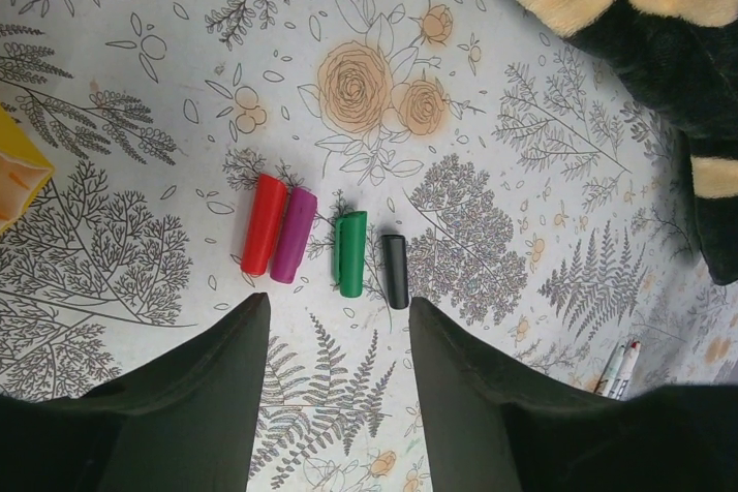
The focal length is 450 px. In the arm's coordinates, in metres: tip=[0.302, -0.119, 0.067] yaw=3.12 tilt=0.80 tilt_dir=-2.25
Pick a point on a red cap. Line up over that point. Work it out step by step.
Red cap: pixel (271, 192)
Where the gripper would land: (279, 264)
Error right in the image ≈ -0.003 m
Error up in the image ≈ 0.031 m
Image right, in the arm's axes = (cos(yaw), sin(yaw)) = (cos(3.12), sin(3.12)) = (-1.000, 0.022)
Image up, in the arm's axes = (-sin(yaw), cos(yaw)) = (-0.022, -1.000)
Move = error right × image right + error up × image up = -0.003 × (-1.000, 0.022) + 0.031 × (-0.022, -1.000) = (0.002, -0.031) m
New position = tip + move = (0.302, -0.119) + (0.002, -0.031) = (0.304, -0.150) m
Length of the move = √(0.002² + (-0.031)²) = 0.031 m
Lined up already (within 0.02 m)? 0.031 ≥ 0.02, so no
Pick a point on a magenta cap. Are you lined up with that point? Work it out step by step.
Magenta cap: pixel (302, 202)
Where the gripper would land: (279, 264)
Error right in the image ≈ 0.011 m
Error up in the image ≈ 0.026 m
Image right, in the arm's axes = (cos(yaw), sin(yaw)) = (cos(3.12), sin(3.12)) = (-1.000, 0.022)
Image up, in the arm's axes = (-sin(yaw), cos(yaw)) = (-0.022, -1.000)
Move = error right × image right + error up × image up = 0.011 × (-1.000, 0.022) + 0.026 × (-0.022, -1.000) = (-0.012, -0.026) m
New position = tip + move = (0.302, -0.119) + (-0.012, -0.026) = (0.290, -0.145) m
Length of the move = √((-0.012)² + (-0.026)²) = 0.029 m
Lined up (within 0.02 m)? 0.029 ≥ 0.02, so no
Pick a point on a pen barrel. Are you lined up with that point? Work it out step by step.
Pen barrel: pixel (393, 241)
Where the gripper would land: (279, 264)
Error right in the image ≈ 0.062 m
Error up in the image ≈ 0.002 m
Image right, in the arm's axes = (cos(yaw), sin(yaw)) = (cos(3.12), sin(3.12)) = (-1.000, 0.022)
Image up, in the arm's axes = (-sin(yaw), cos(yaw)) = (-0.022, -1.000)
Move = error right × image right + error up × image up = 0.062 × (-1.000, 0.022) + 0.002 × (-0.022, -1.000) = (-0.062, -0.001) m
New position = tip + move = (0.302, -0.119) + (-0.062, -0.001) = (0.240, -0.120) m
Length of the move = √((-0.062)² + (-0.001)²) = 0.062 m
Lined up (within 0.02 m)? 0.062 ≥ 0.02, so no
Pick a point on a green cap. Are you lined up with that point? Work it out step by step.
Green cap: pixel (350, 228)
Where the gripper would land: (279, 264)
Error right in the image ≈ 0.037 m
Error up in the image ≈ 0.012 m
Image right, in the arm's axes = (cos(yaw), sin(yaw)) = (cos(3.12), sin(3.12)) = (-1.000, 0.022)
Image up, in the arm's axes = (-sin(yaw), cos(yaw)) = (-0.022, -1.000)
Move = error right × image right + error up × image up = 0.037 × (-1.000, 0.022) + 0.012 × (-0.022, -1.000) = (-0.037, -0.011) m
New position = tip + move = (0.302, -0.119) + (-0.037, -0.011) = (0.265, -0.130) m
Length of the move = √((-0.037)² + (-0.011)²) = 0.039 m
Lined up (within 0.02 m)? 0.039 ≥ 0.02, so no
